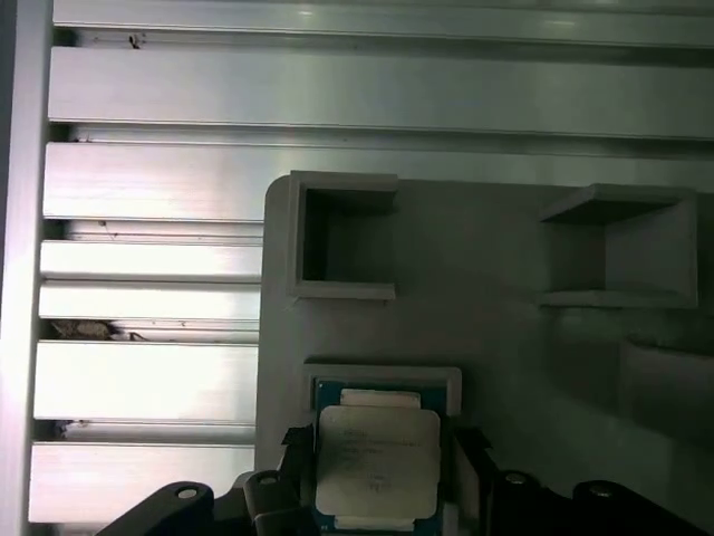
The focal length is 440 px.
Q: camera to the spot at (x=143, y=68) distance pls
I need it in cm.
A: 17.9 cm
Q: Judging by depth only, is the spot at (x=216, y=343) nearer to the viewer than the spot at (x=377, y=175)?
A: nope
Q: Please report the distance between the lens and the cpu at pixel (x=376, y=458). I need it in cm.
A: 15.3 cm
